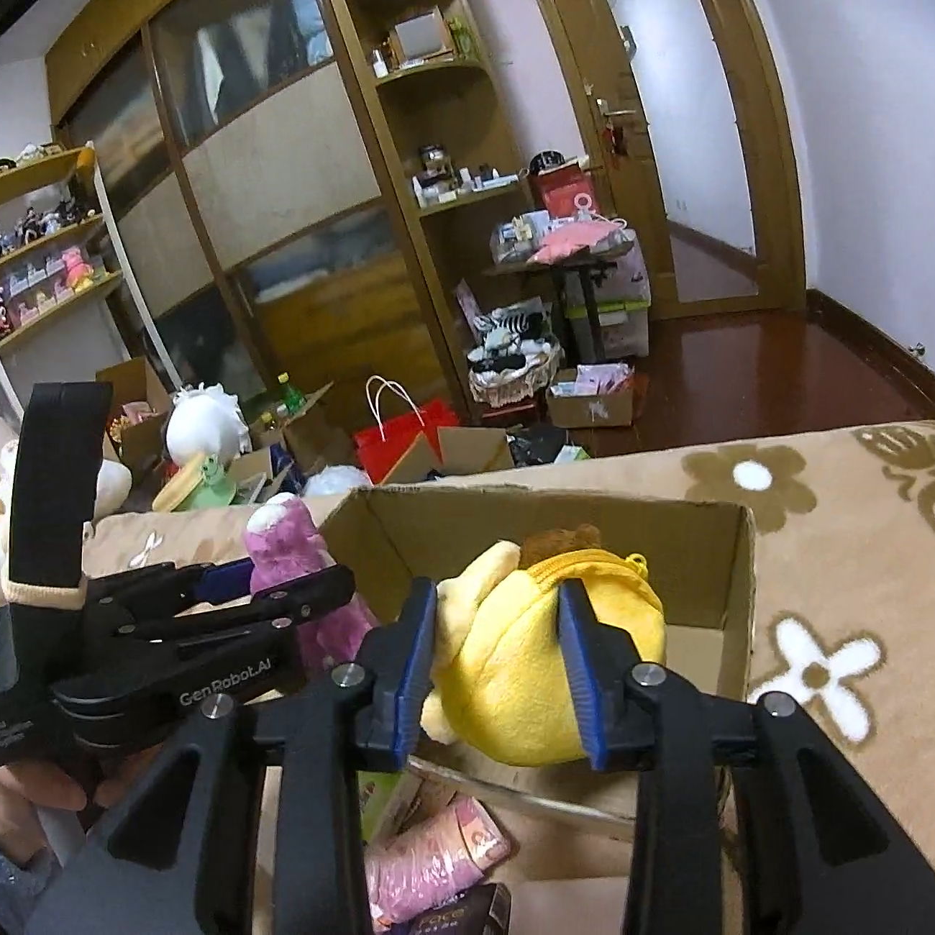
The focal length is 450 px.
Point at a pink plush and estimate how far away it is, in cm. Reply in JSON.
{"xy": [283, 540], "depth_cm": 18.2}
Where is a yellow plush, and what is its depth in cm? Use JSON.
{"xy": [498, 692], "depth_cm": 10.6}
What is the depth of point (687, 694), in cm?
7.0
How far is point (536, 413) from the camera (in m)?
1.261
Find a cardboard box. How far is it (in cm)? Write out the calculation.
Pixel: (603, 411)
Endpoints: (546, 399), (633, 399)
Apparent span = 633 - 546 = 87 px
Real span: about 23.8 cm
Distance from the camera = focal length * real span / apparent span = 450 * 23.8 / 87 = 123.1 cm
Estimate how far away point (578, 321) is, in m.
1.408
